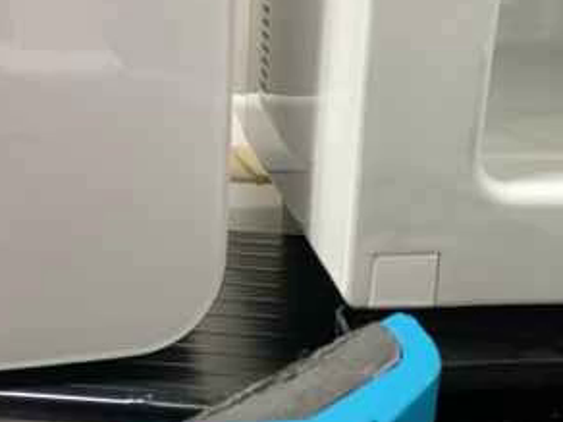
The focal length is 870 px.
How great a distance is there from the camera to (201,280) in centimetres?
26.5

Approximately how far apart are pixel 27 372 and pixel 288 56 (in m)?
0.133

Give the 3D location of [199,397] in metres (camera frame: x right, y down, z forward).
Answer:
(-0.026, 0.059, 0.272)

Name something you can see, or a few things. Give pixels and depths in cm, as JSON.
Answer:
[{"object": "incubator", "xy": [432, 224], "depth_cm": 23.4}]

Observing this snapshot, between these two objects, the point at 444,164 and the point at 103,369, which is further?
the point at 103,369

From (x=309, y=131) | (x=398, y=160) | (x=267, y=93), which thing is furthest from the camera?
(x=267, y=93)

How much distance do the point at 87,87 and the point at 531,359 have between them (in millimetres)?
142

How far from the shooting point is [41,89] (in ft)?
0.763

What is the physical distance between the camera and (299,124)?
281 millimetres

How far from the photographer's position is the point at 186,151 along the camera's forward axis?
245 millimetres

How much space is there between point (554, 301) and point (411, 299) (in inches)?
1.61

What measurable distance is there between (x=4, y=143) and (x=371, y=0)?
10.5cm

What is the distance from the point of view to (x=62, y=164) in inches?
9.50

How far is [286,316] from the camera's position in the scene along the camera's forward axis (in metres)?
0.326

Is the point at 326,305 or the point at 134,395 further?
the point at 326,305

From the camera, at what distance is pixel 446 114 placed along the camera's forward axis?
8.81 inches

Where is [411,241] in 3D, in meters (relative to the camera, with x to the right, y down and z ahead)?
(0.035, 0.008, 0.235)

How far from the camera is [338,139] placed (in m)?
0.241
